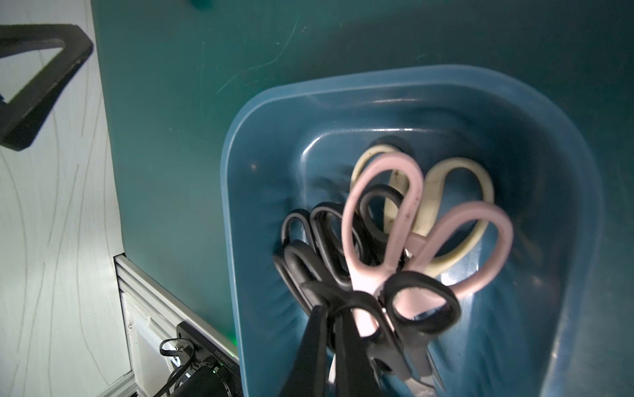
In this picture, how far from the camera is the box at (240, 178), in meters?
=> 0.139 m.
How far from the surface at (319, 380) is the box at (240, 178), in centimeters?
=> 10.9 cm.
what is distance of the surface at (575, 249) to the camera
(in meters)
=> 0.076 m.
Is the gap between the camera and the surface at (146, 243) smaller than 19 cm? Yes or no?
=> No.
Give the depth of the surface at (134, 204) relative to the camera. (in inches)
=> 13.7 in.
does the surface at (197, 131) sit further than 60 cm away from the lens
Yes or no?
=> No.
